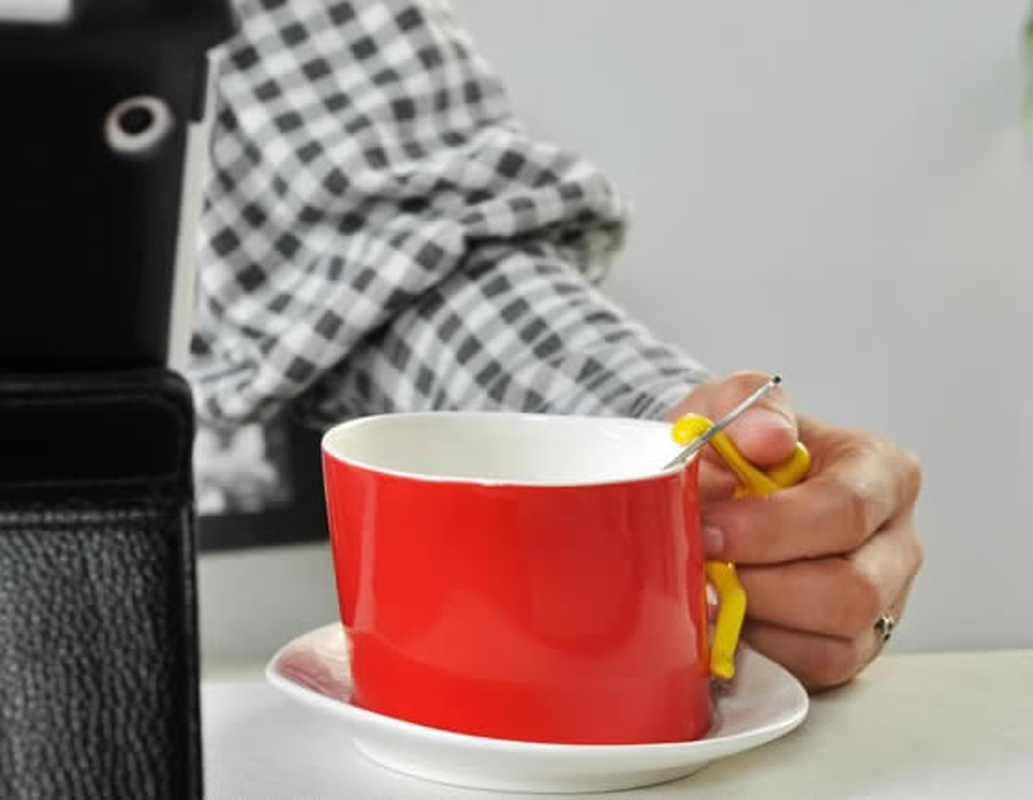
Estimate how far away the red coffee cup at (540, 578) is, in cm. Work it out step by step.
Edge pixels: (335, 581), (707, 581)
Physical size ~ 8.9 cm
Apparent size = 707 - 335 = 372 px
Focal length ~ 3550 px
Distance from the camera = focal length * physical size / apparent size = 3550 * 8.9 / 372 = 84.9 cm
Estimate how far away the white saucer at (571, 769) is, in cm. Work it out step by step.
Edge pixels: (264, 674), (810, 705)
Physical size ~ 13.2 cm
Apparent size = sqrt((810 - 264)**2 + (705 - 674)**2) = 547 px
Distance from the camera = focal length * physical size / apparent size = 3550 * 13.2 / 547 = 85.7 cm
